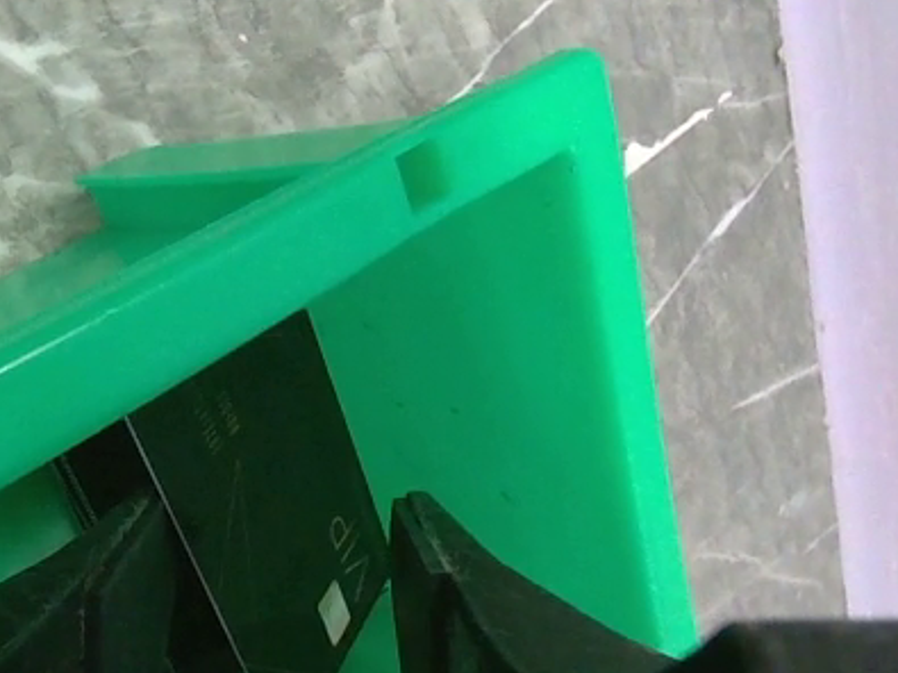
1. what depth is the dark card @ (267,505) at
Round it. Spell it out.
Seven inches
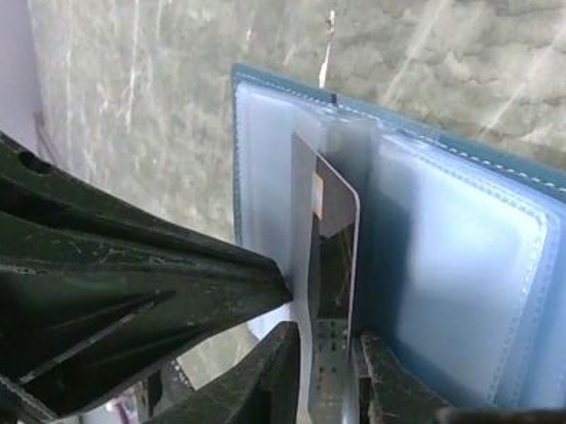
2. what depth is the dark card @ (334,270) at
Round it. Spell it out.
Five inches
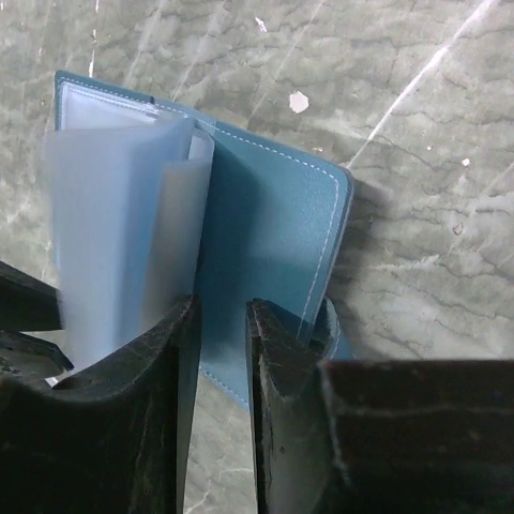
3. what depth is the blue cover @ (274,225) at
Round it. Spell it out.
Five inches
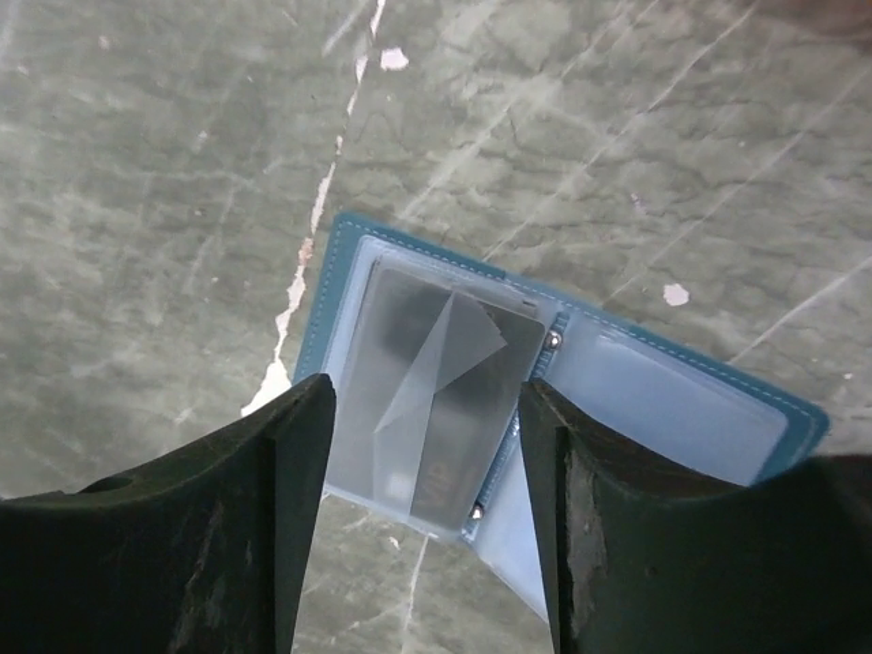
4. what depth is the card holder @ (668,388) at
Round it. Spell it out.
Seven inches
